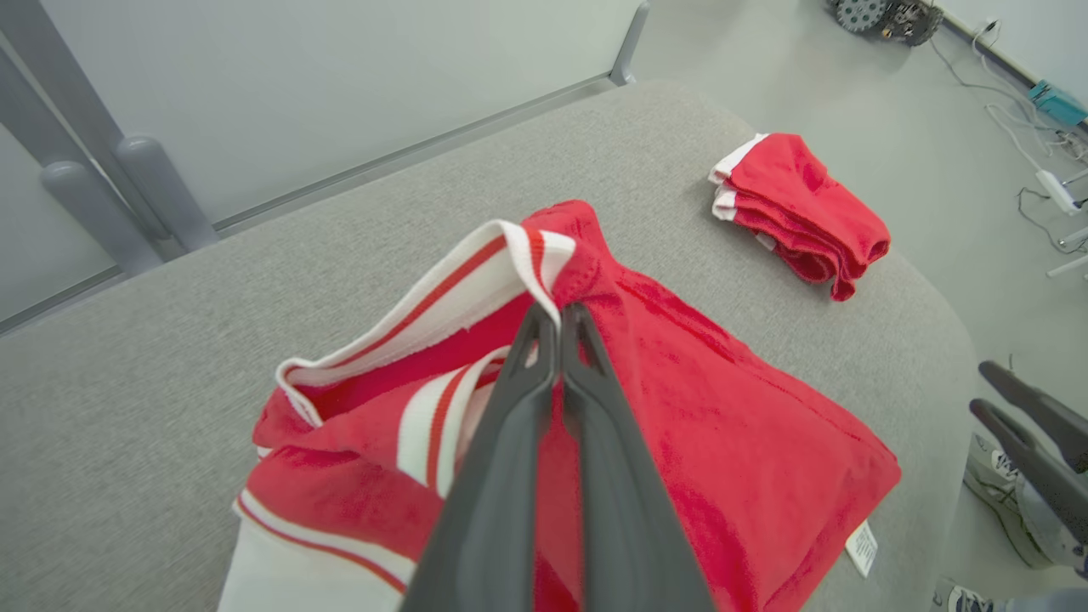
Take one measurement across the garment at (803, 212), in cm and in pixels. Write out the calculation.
Physical size ~ 14.8 cm
Endpoints: (730, 153), (868, 265)
Apparent size = sqrt((868 - 730)**2 + (265 - 153)**2) = 178 px
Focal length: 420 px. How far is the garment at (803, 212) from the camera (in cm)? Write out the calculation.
Depth = focal length * physical size / apparent size = 420 * 14.8 / 178 = 34.9 cm
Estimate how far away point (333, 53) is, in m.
0.511
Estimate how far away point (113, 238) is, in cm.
45.2
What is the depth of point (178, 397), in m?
0.202
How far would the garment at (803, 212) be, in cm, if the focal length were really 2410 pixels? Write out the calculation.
Depth = focal length * physical size / apparent size = 2410 * 14.8 / 178 = 200.4 cm
